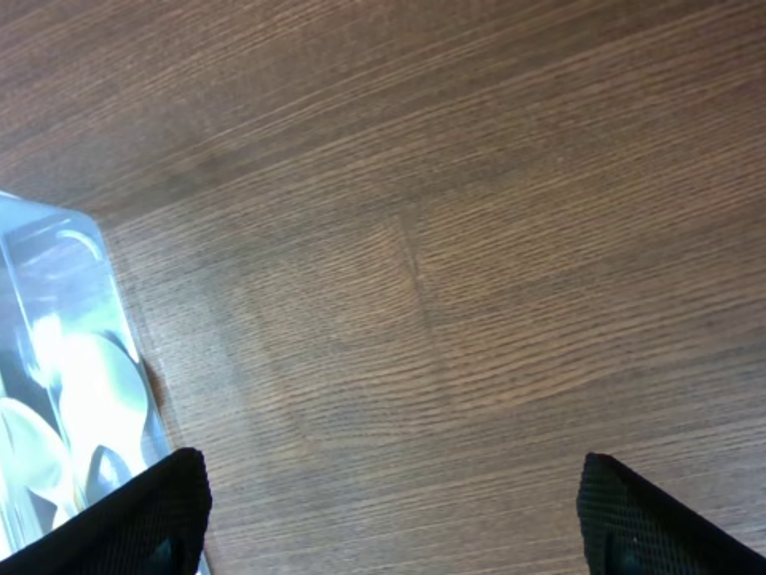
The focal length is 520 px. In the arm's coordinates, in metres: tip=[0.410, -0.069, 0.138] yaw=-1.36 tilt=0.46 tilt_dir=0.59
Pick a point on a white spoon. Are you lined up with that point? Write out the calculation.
White spoon: pixel (104, 398)
Spot straight below the gripper: (451, 360)
Gap right in the image ≈ -0.179 m
Gap up in the image ≈ -0.026 m
Image right, in the arm's axes = (cos(yaw), sin(yaw)) = (cos(-1.36), sin(-1.36)) = (0.209, -0.978)
Image up, in the arm's axes = (-sin(yaw), cos(yaw)) = (0.978, 0.209)
Move = gap right · image right + gap up · image up = -0.179 · (0.209, -0.978) + (-0.026) · (0.978, 0.209) = (-0.063, 0.170) m
New position = tip + move = (0.410, -0.069) + (-0.063, 0.170) = (0.347, 0.101) m
Length of the move = √((-0.063)² + 0.170²) = 0.181 m
Lined up (within 0.02 m)? 0.181 ≥ 0.02, so no
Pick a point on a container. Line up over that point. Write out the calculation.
Container: pixel (16, 368)
Spot straight below the gripper: (451, 360)
Gap right in the image ≈ -0.242 m
Gap up in the image ≈ -0.014 m
Image right, in the arm's axes = (cos(yaw), sin(yaw)) = (cos(-1.36), sin(-1.36)) = (0.209, -0.978)
Image up, in the arm's axes = (-sin(yaw), cos(yaw)) = (0.978, 0.209)
Move = gap right · image right + gap up · image up = -0.242 · (0.209, -0.978) + (-0.014) · (0.978, 0.209) = (-0.064, 0.234) m
New position = tip + move = (0.410, -0.069) + (-0.064, 0.234) = (0.346, 0.165) m
Length of the move = √((-0.064)² + 0.234²) = 0.243 m
Lined up before the move (within 0.02 m)? 0.243 ≥ 0.02, so no
